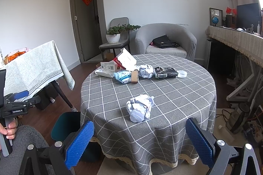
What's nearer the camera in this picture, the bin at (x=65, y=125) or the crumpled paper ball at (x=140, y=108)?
the crumpled paper ball
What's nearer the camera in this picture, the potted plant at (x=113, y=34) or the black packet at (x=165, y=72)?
the black packet
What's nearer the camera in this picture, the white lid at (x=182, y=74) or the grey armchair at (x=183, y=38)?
the white lid
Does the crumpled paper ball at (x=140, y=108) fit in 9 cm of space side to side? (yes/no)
yes
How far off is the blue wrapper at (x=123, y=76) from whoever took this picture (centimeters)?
Estimated at 35.8 cm.
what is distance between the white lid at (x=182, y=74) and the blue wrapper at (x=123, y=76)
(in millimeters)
About 198 mm.
